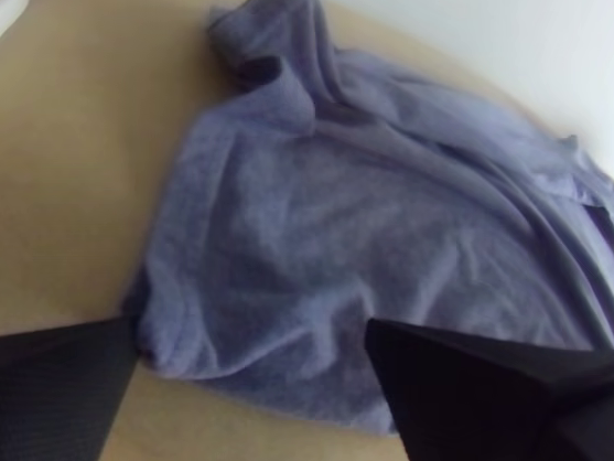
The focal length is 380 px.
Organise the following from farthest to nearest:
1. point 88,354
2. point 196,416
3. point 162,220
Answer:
point 162,220
point 196,416
point 88,354

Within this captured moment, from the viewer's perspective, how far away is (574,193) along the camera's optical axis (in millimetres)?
358

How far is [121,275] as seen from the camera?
127 millimetres

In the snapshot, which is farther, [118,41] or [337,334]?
[118,41]

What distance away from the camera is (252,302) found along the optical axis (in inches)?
5.38

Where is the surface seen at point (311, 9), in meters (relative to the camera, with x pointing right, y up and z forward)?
(0.006, 0.119, 0.182)

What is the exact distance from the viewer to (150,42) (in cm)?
20.4

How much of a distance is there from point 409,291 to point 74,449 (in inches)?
6.00

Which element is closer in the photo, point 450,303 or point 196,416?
point 196,416

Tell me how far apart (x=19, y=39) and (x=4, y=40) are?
0.034ft

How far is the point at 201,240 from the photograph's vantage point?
143mm

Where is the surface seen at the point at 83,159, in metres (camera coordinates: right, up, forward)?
(-0.097, 0.032, 0.144)

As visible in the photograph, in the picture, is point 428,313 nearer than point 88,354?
No

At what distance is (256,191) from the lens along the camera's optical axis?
166mm

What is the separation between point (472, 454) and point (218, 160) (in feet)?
0.494

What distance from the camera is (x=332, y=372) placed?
14.1 cm

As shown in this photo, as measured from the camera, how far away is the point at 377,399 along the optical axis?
0.462ft

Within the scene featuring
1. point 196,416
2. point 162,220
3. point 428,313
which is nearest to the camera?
point 196,416

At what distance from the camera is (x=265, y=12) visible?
0.182 meters

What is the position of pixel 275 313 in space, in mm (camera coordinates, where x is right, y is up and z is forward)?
(-11, -30, 136)

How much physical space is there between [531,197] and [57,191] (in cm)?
32.8

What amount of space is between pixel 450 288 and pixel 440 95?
0.155m
